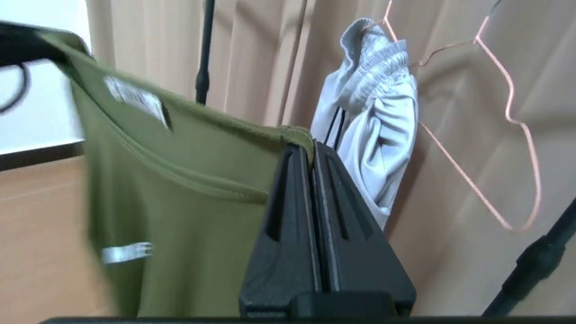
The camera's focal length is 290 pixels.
The distance from the camera to the spot at pixel 446,258 is 650 millimetres.
The spot at pixel 456,112 appears at a camera distance of 564 millimetres.
The spot at pixel 42,119 sits 1530 millimetres from the camera.
The estimated depth of the spot at pixel 265,76 from the camera is 891 millimetres.
For the spot at pixel 515,285 versus the spot at pixel 499,183, the deeper object is the spot at pixel 499,183.
The distance from the camera to the spot at pixel 20,279 comes out to 1015 millimetres.
Measured in 3D, the distance from the spot at pixel 499,183 to the spot at pixel 20,279 is 1468 millimetres.
The 3D distance between the spot at pixel 446,258 and the spot at pixel 42,119 comes to 1930 millimetres.
